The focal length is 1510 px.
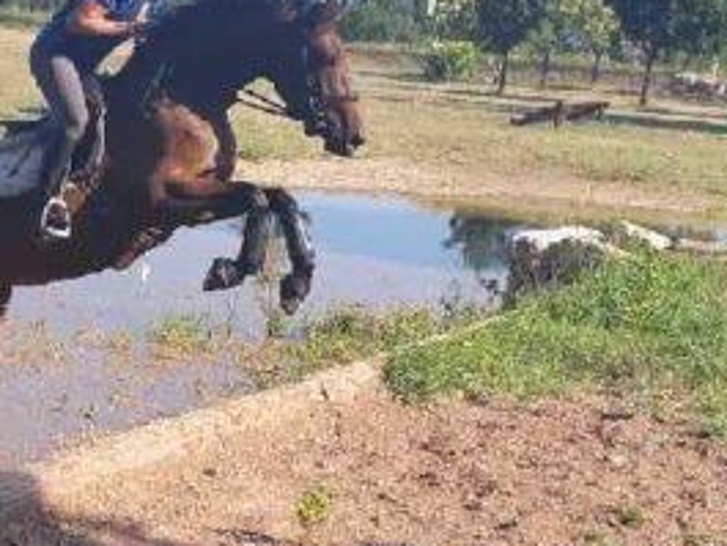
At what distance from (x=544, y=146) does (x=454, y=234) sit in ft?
37.7

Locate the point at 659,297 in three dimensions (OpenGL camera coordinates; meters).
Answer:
(2.39, -0.20, -12.62)

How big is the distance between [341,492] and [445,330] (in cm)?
489

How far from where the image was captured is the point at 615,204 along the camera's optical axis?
79.5 ft

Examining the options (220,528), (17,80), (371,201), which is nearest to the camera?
(220,528)

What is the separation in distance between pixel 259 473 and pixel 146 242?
1309mm

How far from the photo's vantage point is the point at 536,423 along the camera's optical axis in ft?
29.7

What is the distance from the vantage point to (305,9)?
694 cm

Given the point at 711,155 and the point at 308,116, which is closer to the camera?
the point at 308,116

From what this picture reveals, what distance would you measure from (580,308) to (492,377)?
249 centimetres

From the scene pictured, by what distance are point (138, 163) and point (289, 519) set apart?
69.1 inches

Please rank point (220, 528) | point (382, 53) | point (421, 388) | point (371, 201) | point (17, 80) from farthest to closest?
point (382, 53) > point (17, 80) > point (371, 201) > point (421, 388) > point (220, 528)

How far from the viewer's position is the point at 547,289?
13.7 meters

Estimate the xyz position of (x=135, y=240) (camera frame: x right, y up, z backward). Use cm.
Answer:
(-107, 16, -703)

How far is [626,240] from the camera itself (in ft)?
53.2

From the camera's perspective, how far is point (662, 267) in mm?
14247

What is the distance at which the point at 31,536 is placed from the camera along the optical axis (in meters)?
5.94

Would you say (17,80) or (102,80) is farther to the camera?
(17,80)

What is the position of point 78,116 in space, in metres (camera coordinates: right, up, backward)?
(-1.25, 0.69, -6.57)

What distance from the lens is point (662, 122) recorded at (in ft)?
142

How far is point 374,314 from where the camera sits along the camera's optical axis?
13.1 meters

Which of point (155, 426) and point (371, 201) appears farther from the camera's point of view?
point (371, 201)

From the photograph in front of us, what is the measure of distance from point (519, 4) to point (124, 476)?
4579 centimetres
